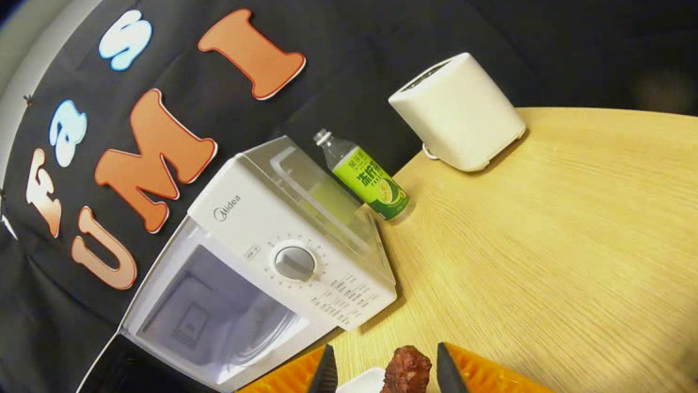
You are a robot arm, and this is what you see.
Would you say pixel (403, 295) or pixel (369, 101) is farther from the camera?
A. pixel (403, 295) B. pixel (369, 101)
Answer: B
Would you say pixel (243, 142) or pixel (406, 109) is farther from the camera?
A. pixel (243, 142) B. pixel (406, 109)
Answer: A
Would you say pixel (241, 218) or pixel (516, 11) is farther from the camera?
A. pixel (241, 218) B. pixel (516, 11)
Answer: B
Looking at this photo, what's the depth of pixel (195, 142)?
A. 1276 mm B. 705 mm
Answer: B
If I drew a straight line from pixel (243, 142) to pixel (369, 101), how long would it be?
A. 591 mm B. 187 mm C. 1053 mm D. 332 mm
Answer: D
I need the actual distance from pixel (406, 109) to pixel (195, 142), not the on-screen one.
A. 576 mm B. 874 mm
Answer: A
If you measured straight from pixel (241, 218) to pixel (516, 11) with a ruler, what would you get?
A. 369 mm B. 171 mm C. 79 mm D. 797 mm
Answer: D
